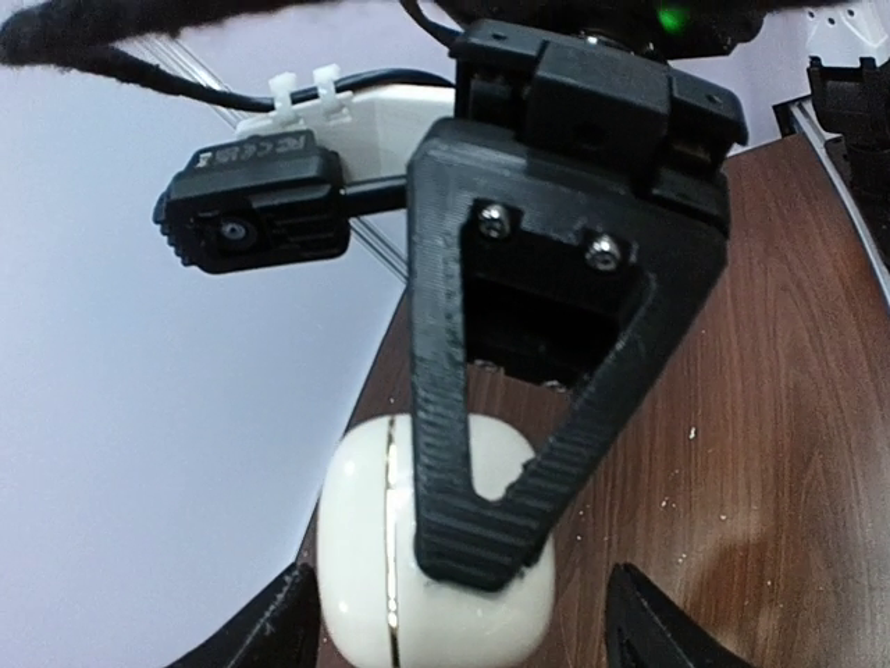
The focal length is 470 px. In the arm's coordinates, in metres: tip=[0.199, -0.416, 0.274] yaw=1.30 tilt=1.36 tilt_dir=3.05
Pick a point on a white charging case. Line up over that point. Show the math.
White charging case: at (391, 615)
Where the gripper would land: (462, 591)
Error right in the image ≈ 0.005 m (measured in the arm's xy plane; from this camera angle, the point appears left of the landing spot)
Error up in the image ≈ -0.013 m
Image right, in the arm's axes = (cos(yaw), sin(yaw)) = (cos(1.30), sin(1.30)) = (0.267, 0.964)
Image up, in the arm's axes = (-sin(yaw), cos(yaw)) = (-0.964, 0.267)
Move = error right × image right + error up × image up = 0.005 × (0.267, 0.964) + (-0.013) × (-0.964, 0.267) = (0.014, 0.001) m
Target = tip + move = (0.199, -0.416) + (0.014, 0.001) = (0.213, -0.415) m
Length of the move = √(0.014² + 0.001²) = 0.014 m
Lined up before the move (within 0.02 m)? 0.014 < 0.02, so yes
